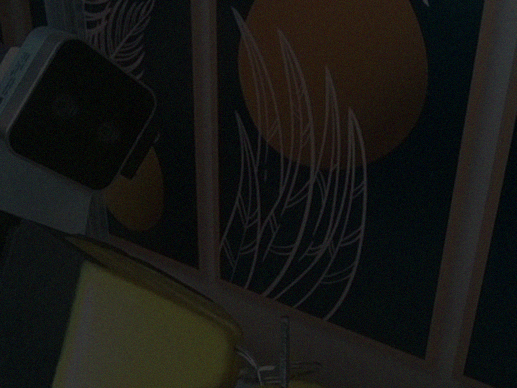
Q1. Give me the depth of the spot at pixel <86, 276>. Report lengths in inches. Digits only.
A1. 4.4

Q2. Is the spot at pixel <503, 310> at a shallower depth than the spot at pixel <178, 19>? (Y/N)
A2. Y.

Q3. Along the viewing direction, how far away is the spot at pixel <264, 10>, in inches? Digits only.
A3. 22.5

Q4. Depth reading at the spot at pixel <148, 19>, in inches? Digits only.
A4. 27.1

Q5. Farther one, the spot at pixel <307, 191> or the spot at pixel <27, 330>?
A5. spot at pixel <307, 191>

